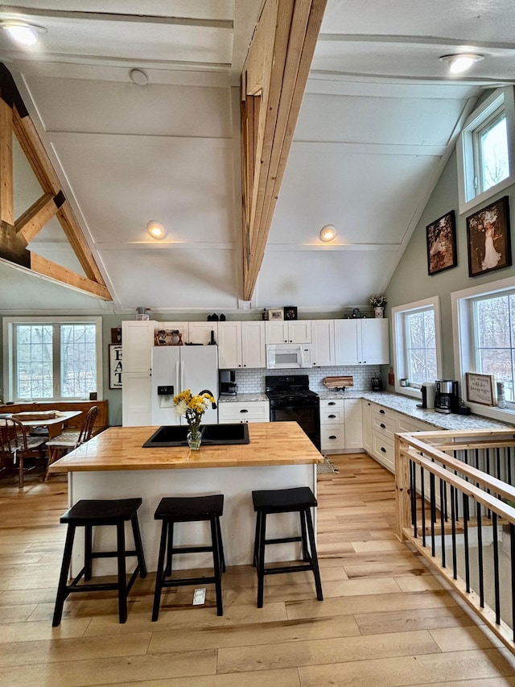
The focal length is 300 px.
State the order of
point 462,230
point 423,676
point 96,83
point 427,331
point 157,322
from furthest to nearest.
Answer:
point 157,322 > point 427,331 > point 462,230 > point 96,83 > point 423,676

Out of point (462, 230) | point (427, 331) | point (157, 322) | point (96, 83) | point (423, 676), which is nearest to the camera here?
point (423, 676)

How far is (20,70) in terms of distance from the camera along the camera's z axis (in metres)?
2.48

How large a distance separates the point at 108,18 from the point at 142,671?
11.7 feet

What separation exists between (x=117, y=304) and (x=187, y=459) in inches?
142

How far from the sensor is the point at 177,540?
217cm

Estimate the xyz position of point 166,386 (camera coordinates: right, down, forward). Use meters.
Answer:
(-1.28, 0.60, 4.24)

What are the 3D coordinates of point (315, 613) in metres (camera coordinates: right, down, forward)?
(0.34, 1.58, 1.77)

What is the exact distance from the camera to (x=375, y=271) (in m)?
4.52

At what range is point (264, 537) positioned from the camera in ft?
6.13

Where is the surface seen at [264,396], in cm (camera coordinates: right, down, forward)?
(10, 80, 457)

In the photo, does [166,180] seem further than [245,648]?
Yes

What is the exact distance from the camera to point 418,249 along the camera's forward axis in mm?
3885

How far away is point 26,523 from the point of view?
280cm

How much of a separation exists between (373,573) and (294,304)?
368cm

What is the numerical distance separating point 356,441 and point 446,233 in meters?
2.92

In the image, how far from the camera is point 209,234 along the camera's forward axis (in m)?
3.91

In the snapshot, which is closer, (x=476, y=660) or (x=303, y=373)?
(x=476, y=660)

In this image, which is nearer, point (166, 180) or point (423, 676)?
point (423, 676)

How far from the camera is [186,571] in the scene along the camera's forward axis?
84.4 inches

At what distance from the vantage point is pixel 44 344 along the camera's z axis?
5.05 m

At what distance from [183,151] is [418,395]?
4.01m

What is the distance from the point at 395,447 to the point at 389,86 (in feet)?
10.3
